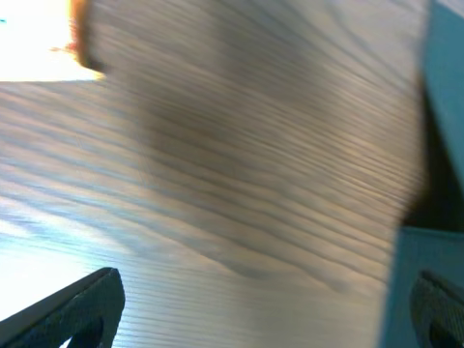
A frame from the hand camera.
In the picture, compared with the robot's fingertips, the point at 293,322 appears lower.
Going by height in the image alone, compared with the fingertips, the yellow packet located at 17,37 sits higher.
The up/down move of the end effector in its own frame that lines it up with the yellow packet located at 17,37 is 6.5 centimetres up.
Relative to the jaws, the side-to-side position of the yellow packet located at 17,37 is 13.9 centimetres left.
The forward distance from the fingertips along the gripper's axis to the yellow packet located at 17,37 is 12.1 centimetres.
